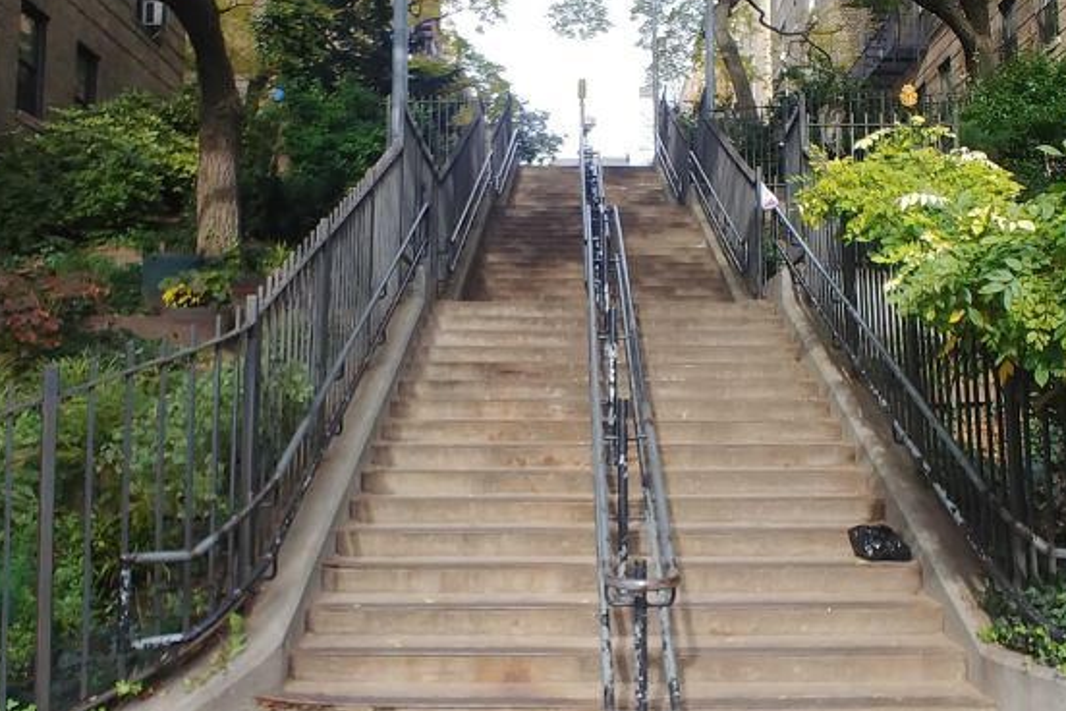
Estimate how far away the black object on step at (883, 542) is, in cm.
553.9
